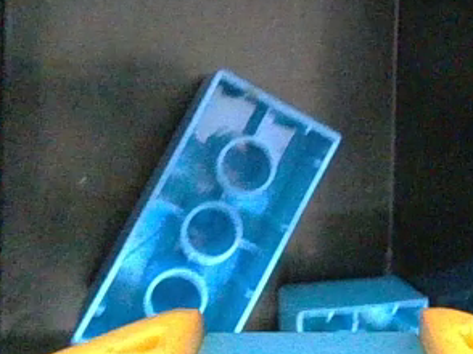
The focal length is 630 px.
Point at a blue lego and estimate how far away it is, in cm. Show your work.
Pixel: (211, 224)
Endpoints: (140, 201), (271, 270)
Apparent size = √((271 − 140)² + (270 − 201)²) = 148 px
Real size ≈ 3.2 cm
Distance from the camera = focal length × real size / apparent size = 630 × 3.2 / 148 = 13.6 cm
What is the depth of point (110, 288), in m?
0.133
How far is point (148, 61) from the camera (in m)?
0.154
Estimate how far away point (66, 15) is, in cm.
14.9
